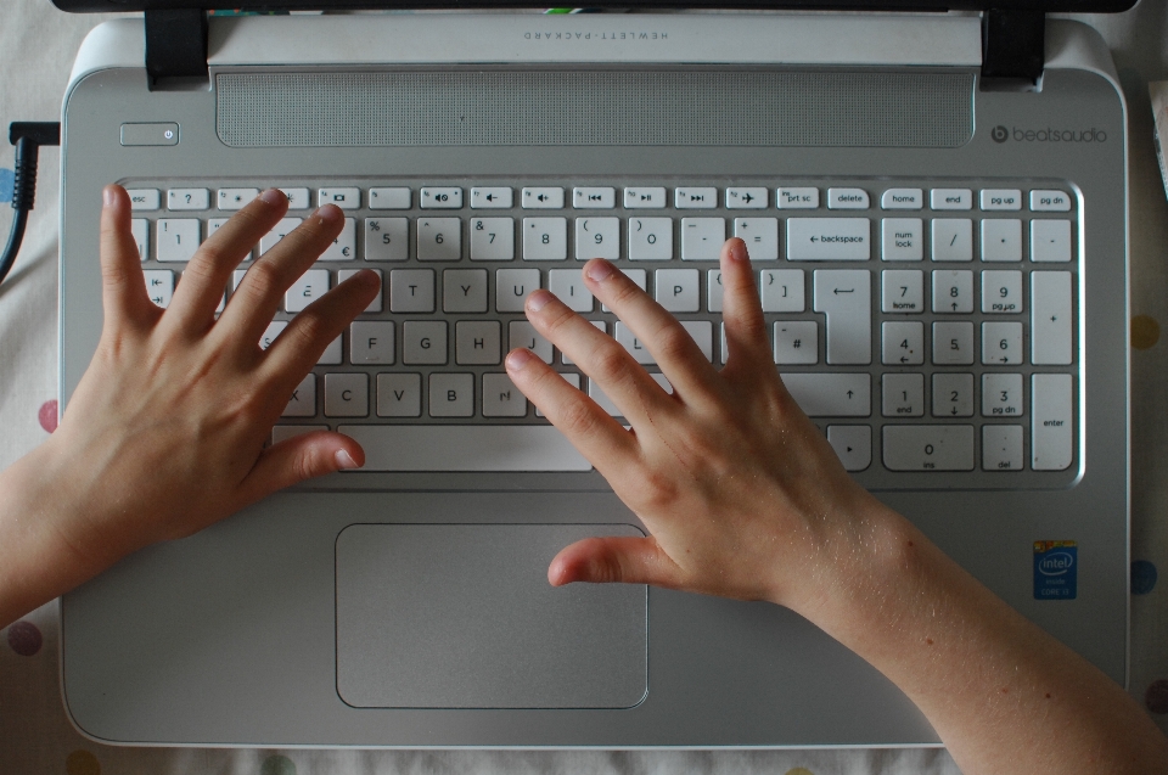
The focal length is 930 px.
### How long is the black hinge cover at column 175, row 44 physically in inches?
1.2

### Could you tell me how long the laptop keyboard is in the real world in inches?
13.1

### real length of the function key row in inches?
13.2

### Across, is the black hinge cover at column 175, row 44 bigger than 1.7 in? (Y/N)
N

### How long is the speaker grille, measured along its longest visible side in inches?
10.7

